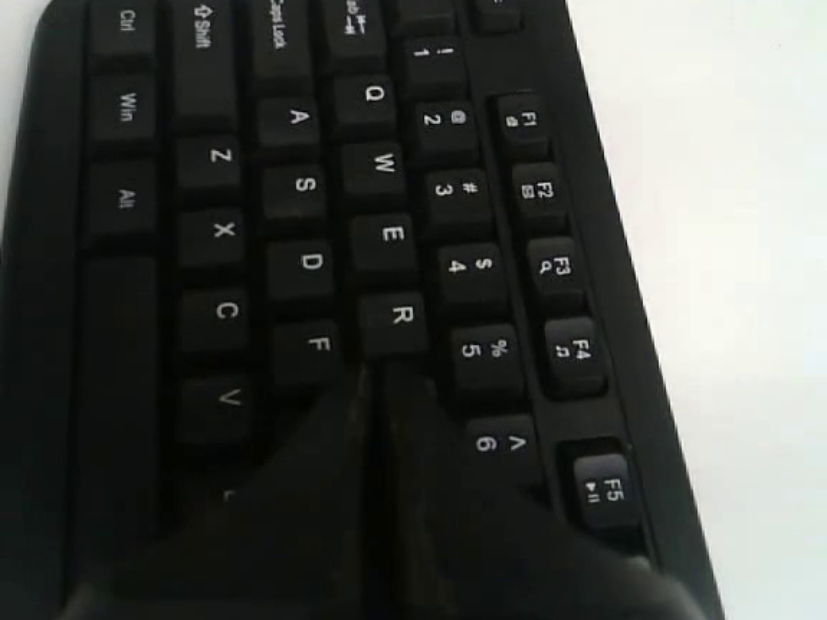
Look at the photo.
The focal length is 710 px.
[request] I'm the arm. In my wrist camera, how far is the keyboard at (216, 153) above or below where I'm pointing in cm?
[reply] 3.7 centimetres up
